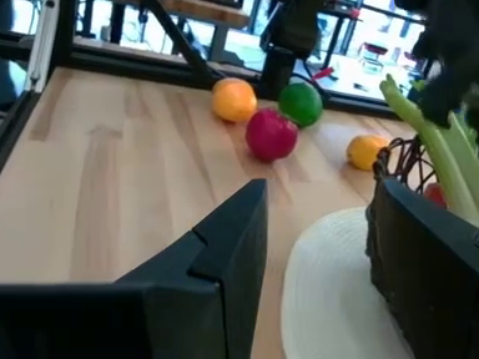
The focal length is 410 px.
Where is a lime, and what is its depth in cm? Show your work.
Position in the image: (298, 102)
Opposite edges: (283, 89), (318, 117)
Span in the image = sqrt((318 - 283)^2 + (117 - 89)^2) = 45 px
Real span: about 7.3 cm
Distance = focal length * real span / span in the image = 410 * 7.3 / 45 = 66.5 cm
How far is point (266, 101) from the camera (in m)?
0.75
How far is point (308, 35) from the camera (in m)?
0.72
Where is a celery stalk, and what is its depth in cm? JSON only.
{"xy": [457, 191], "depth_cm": 35.1}
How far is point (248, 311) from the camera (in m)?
0.08
